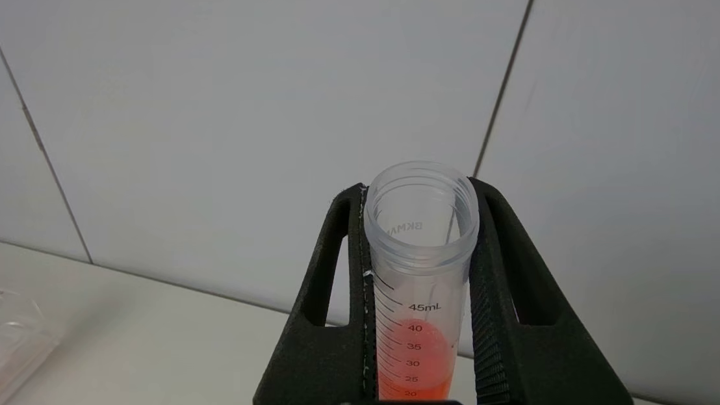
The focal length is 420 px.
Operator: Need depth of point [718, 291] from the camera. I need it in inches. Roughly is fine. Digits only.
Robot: 14
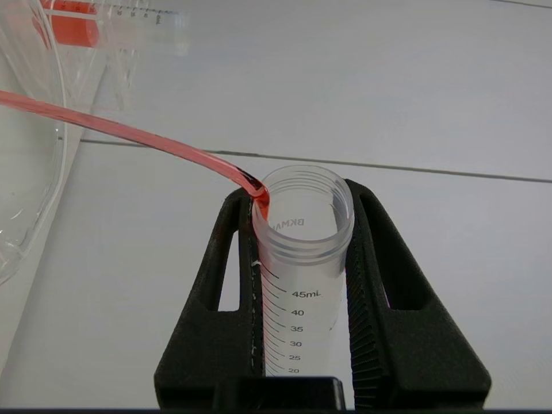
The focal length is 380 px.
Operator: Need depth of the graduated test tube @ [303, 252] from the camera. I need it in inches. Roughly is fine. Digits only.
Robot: 5
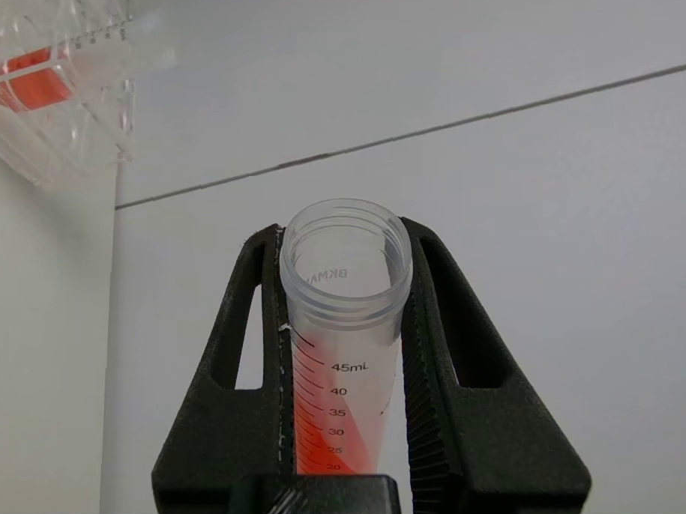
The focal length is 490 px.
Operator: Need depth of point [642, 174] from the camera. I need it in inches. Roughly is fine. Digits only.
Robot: 14
